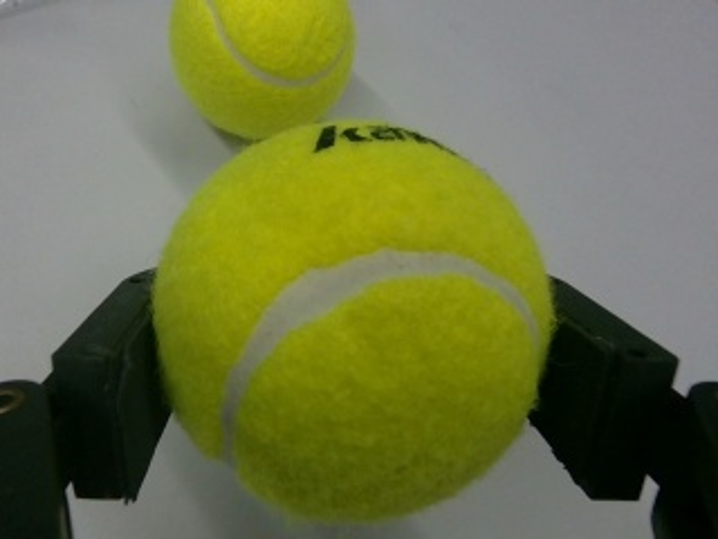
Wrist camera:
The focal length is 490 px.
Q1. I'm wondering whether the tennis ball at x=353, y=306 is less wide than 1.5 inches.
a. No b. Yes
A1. a

